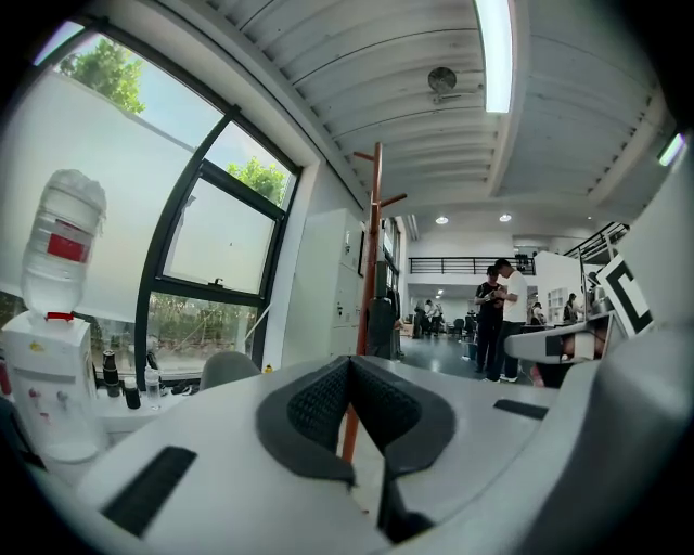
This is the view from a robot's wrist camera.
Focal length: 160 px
| farther of the stand at pixel 374,240 and the spot at pixel 235,157 | the spot at pixel 235,157 |
| farther of the spot at pixel 292,350 and the spot at pixel 447,146 | the spot at pixel 447,146 |
| farther of the spot at pixel 445,230 and the spot at pixel 317,319 | the spot at pixel 445,230 |
| the spot at pixel 370,192 to the stand at pixel 374,240 straight line | 2.30 m |
| real distance the spot at pixel 292,350 to the spot at pixel 235,157 | 1.63 m |
| the spot at pixel 416,190 depth estimate | 2.13 m |
| the spot at pixel 445,230 to the spot at pixel 447,146 dist | 4.53 m |
